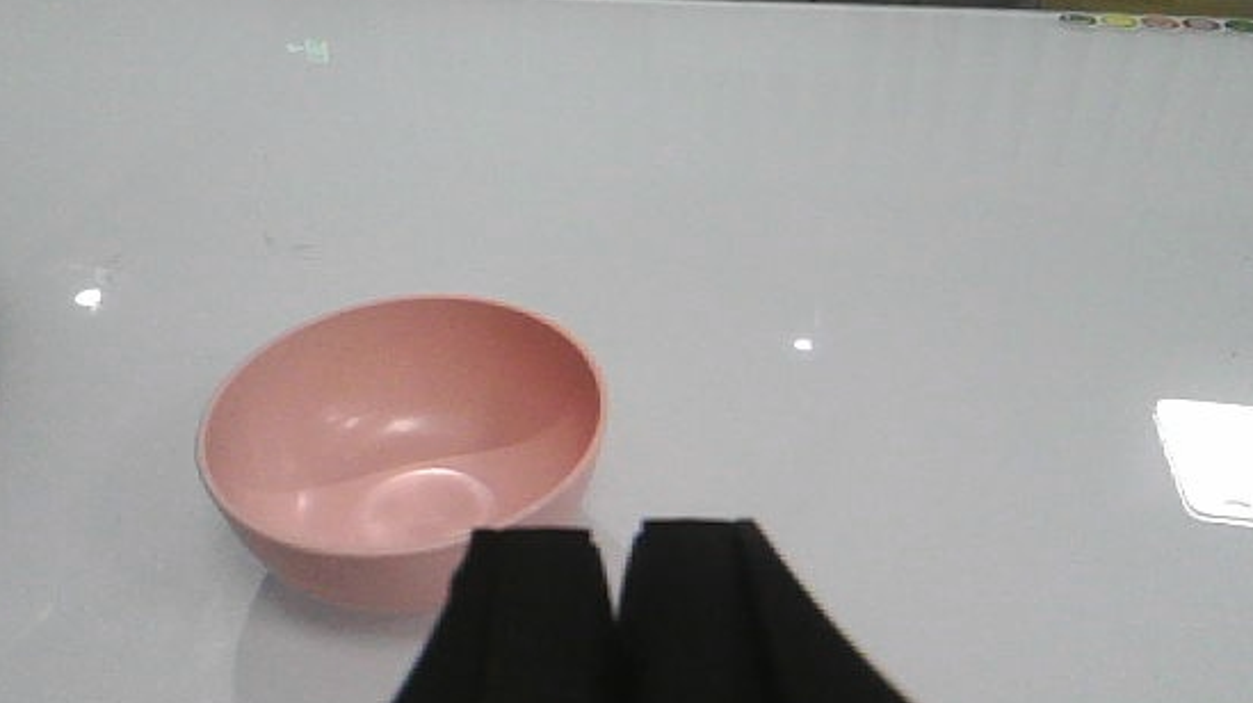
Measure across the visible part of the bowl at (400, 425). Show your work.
Actual size ~ 13.0 cm
Edge pixels: (246, 542), (569, 338)
Size in the image = sqrt((569 - 246)**2 + (542 - 338)**2) = 382 px
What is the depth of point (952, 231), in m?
0.577
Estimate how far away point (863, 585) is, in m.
0.383
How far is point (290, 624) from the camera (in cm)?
37.2
